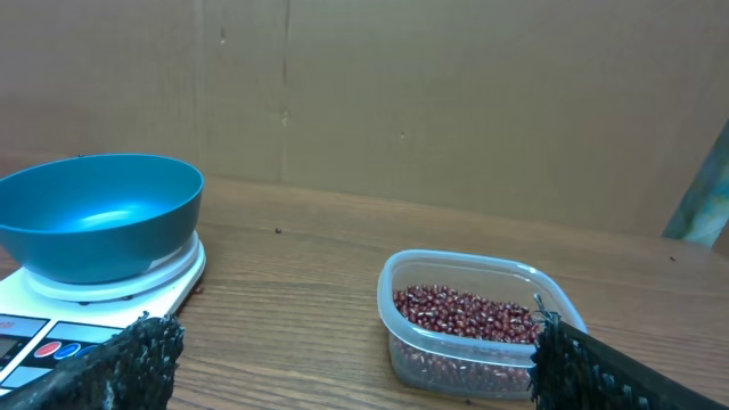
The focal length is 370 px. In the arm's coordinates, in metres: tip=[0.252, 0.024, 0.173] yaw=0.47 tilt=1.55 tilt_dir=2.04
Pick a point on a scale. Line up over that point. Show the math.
Scale: pixel (62, 318)
Going straight down, the gripper lands: below the picture
Error right in the picture ~ -0.223 m
Error up in the picture ~ 0.153 m
Picture right, in the arm's axes = (cos(yaw), sin(yaw)) = (cos(0.47), sin(0.47)) = (0.892, 0.453)
Picture up, in the arm's axes = (-sin(yaw), cos(yaw)) = (-0.453, 0.892)
Move = error right * picture right + error up * picture up = -0.223 * (0.892, 0.453) + 0.153 * (-0.453, 0.892) = (-0.268, 0.035) m
New position = tip + move = (0.252, 0.024) + (-0.268, 0.035) = (-0.016, 0.059) m
Distance to move = sqrt((-0.268)**2 + 0.035**2) = 0.270 m
Already lined up (within 0.02 m)? 0.270 >= 0.02, so no
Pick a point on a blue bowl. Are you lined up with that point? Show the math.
Blue bowl: pixel (99, 210)
Going straight down, the gripper lands: below the picture
Error right in the picture ~ -0.267 m
Error up in the picture ~ 0.279 m
Picture right, in the arm's axes = (cos(yaw), sin(yaw)) = (cos(0.47), sin(0.47)) = (0.892, 0.453)
Picture up, in the arm's axes = (-sin(yaw), cos(yaw)) = (-0.453, 0.892)
Move = error right * picture right + error up * picture up = -0.267 * (0.892, 0.453) + 0.279 * (-0.453, 0.892) = (-0.365, 0.128) m
New position = tip + move = (0.252, 0.024) + (-0.365, 0.128) = (-0.113, 0.152) m
Distance to move = sqrt((-0.365)**2 + 0.128**2) = 0.387 m
Lined up (within 0.02 m)? 0.387 >= 0.02, so no
